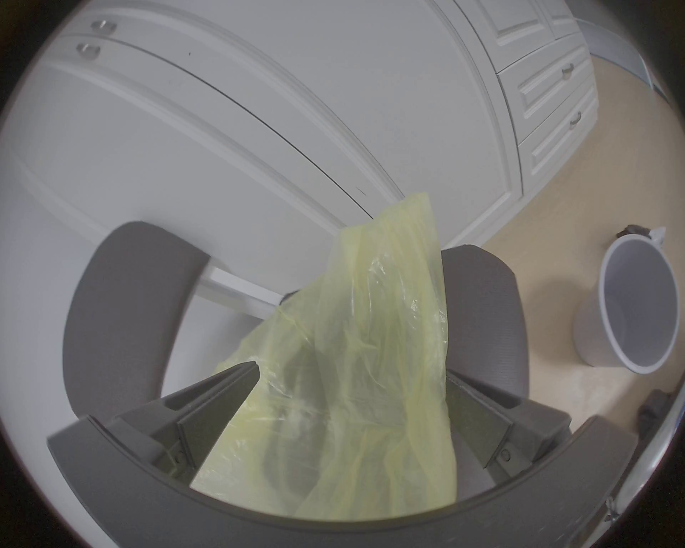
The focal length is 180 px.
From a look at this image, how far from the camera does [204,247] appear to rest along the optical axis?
0.990 feet

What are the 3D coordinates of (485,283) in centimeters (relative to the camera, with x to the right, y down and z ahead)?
(11.3, 0.7, 12.3)

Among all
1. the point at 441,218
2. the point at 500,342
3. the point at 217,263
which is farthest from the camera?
the point at 441,218

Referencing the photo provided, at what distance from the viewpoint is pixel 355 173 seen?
0.28 m

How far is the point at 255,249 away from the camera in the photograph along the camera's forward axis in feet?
1.11

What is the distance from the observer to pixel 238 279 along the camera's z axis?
332 mm

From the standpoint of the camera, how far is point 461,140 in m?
0.27

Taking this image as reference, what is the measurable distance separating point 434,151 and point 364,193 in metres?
0.16

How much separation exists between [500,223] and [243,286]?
729 millimetres

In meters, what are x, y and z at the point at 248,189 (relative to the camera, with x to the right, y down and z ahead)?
(-0.151, -0.135, 0.260)

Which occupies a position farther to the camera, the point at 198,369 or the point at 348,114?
the point at 198,369

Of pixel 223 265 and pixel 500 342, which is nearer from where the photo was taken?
pixel 500 342

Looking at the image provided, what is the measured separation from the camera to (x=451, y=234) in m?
0.44

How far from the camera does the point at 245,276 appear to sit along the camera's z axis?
376 millimetres

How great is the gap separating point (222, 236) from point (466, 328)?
1.241ft

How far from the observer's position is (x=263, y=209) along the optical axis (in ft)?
0.95

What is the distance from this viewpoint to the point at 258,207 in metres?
0.28

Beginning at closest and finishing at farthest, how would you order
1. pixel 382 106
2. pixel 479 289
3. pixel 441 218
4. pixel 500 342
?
pixel 500 342, pixel 479 289, pixel 382 106, pixel 441 218

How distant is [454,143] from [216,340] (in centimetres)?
82.0

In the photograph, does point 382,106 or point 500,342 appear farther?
point 382,106

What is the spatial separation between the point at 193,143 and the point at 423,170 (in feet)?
1.26

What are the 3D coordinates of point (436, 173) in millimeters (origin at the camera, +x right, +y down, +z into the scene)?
(183, -198, 310)

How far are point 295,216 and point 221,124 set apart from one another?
18.9cm
